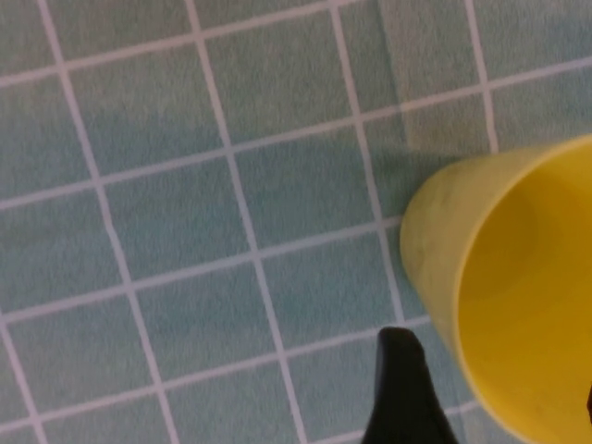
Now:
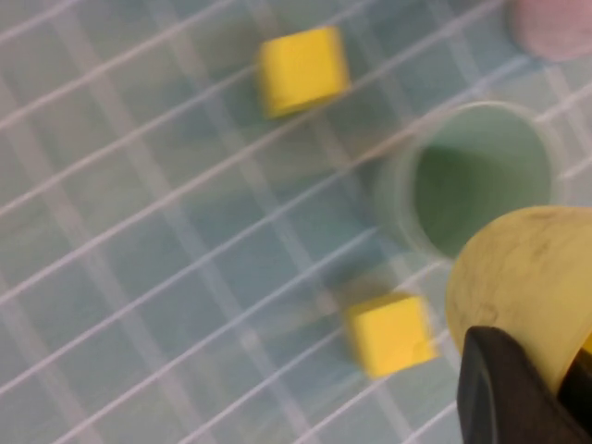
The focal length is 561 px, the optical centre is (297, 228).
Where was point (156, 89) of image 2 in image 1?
[559, 30]
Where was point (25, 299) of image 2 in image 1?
[281, 265]
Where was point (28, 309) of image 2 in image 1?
[280, 279]
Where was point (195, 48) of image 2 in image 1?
out of view
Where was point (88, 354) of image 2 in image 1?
[332, 363]
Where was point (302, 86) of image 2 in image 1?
out of view
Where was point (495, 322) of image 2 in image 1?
moved
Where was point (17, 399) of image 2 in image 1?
[227, 388]
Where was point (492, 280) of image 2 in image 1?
moved
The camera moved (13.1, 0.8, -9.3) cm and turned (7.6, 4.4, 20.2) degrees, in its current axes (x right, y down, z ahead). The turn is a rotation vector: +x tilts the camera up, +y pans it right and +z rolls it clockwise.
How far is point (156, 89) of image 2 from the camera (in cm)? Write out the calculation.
In image 1: (559, 30)
Lens distortion: small
With the camera's turn undone = (559, 30) rotated by (-7.6, -4.4, -20.2) degrees = (434, 49)
Shift in x = 434 - 156 = 278 px
Pixels from centre = 434 - 297 = 137 px
Depth = (focal length * move right - pixels from centre * move ahead) / shift = (561 * 13.1 - 137 * (-9.3)) / 278 = (7349.1 - (-1274.1)) / 278 = 8623.2 / 278 = 31.0 cm
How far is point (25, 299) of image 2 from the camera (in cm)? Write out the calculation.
In image 1: (281, 265)
Lens distortion: small
With the camera's turn undone = (281, 265) rotated by (-7.6, -4.4, -20.2) degrees = (265, 351)
Shift in x = 265 - 25 = 240 px
Pixels from centre = 265 - 297 = -32 px
Depth = (focal length * move right - pixels from centre * move ahead) / shift = (561 * 13.1 - (-32) * (-9.3)) / 240 = (7349.1 - 297.6) / 240 = 7051.5 / 240 = 29.4 cm
